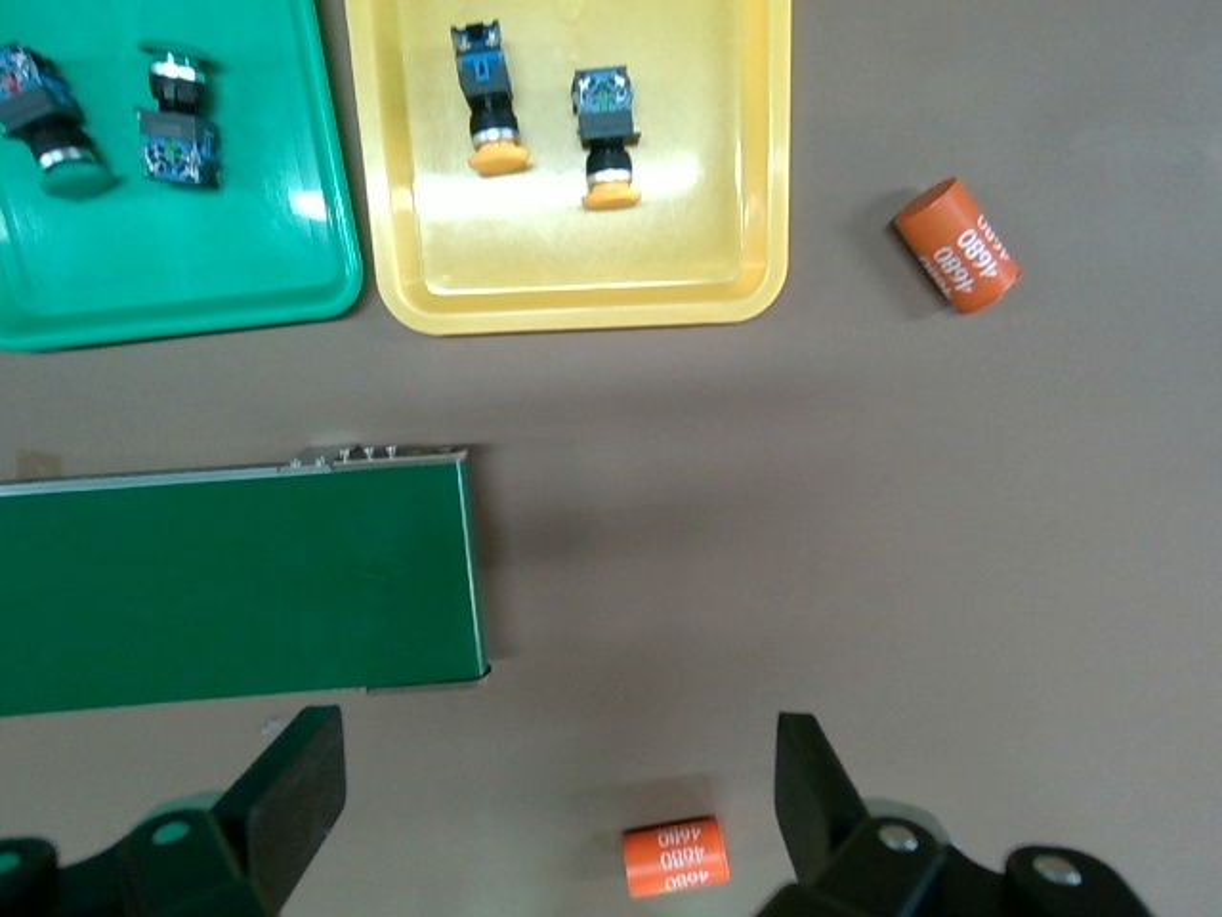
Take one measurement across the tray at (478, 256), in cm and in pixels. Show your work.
Real size ≈ 26.5 cm
Opposite edges: (367, 167), (787, 167)
Size in pixels = 787 - 367 = 420 px
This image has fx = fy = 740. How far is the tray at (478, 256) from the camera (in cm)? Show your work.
Depth = focal length * real size / size in pixels = 740 * 26.5 / 420 = 46.7 cm
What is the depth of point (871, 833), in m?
0.11
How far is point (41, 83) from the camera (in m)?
0.43
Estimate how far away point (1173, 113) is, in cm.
49.9
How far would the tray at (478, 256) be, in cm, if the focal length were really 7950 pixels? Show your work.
Depth = focal length * real size / size in pixels = 7950 * 26.5 / 420 = 501.6 cm
